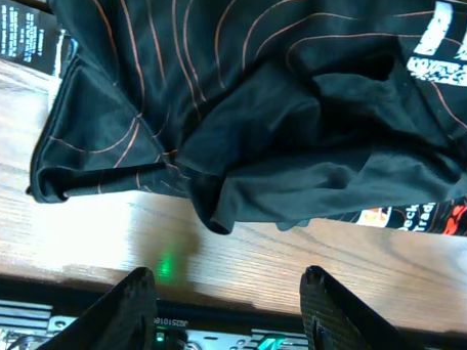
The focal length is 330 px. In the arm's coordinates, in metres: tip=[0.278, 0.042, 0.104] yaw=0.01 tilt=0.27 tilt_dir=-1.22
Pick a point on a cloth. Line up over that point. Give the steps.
Cloth: at (289, 102)
Spot straight below the gripper: (210, 119)
Offset right in the image ≈ 0.038 m
Offset up in the image ≈ 0.007 m
Image right, in the arm's axes = (cos(yaw), sin(yaw)) = (cos(0.01), sin(0.01)) = (1.000, 0.010)
Image up, in the arm's axes = (-sin(yaw), cos(yaw)) = (-0.010, 1.000)
Move = offset right × image right + offset up × image up = 0.038 × (1.000, 0.010) + 0.007 × (-0.010, 1.000) = (0.038, 0.007) m
New position = tip + move = (0.278, 0.042) + (0.038, 0.007) = (0.316, 0.049) m
Distance to move = √(0.038² + 0.007²) = 0.039 m
Lined up to begin with (within 0.02 m)? 0.039 ≥ 0.02, so no
